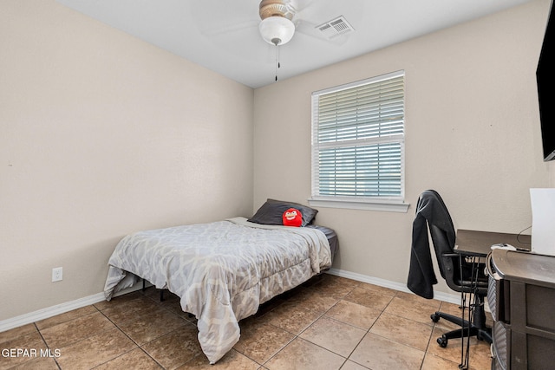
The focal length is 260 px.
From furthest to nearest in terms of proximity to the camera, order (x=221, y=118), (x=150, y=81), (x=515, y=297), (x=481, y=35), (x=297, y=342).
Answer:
(x=221, y=118), (x=150, y=81), (x=481, y=35), (x=297, y=342), (x=515, y=297)

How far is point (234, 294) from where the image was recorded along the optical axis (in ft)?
5.74

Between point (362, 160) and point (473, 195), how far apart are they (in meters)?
1.10

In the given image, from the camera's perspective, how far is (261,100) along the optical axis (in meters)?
3.96

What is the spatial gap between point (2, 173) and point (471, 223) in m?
3.83

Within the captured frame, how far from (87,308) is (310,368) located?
6.57ft

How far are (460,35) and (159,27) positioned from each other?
2.81 meters

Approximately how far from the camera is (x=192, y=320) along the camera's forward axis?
6.95ft

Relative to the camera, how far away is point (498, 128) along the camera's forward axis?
2211mm

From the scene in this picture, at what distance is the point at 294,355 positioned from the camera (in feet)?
5.52

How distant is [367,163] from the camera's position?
2.99 metres

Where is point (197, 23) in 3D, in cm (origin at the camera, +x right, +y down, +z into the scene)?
(-75, -150, 242)

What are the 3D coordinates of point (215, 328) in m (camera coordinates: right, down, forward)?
(-0.38, 0.88, 1.58)

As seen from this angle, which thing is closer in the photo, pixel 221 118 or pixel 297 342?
pixel 297 342

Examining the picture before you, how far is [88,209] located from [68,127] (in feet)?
2.40

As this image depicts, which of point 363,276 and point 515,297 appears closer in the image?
point 515,297

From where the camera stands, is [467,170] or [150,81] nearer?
[467,170]

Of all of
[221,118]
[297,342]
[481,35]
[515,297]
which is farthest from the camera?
[221,118]

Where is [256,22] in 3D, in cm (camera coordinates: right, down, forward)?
(-19, -148, 237)

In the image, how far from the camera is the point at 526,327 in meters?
0.74

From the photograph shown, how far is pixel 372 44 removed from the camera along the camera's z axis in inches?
108

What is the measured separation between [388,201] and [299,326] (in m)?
1.56

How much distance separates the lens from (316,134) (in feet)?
11.2
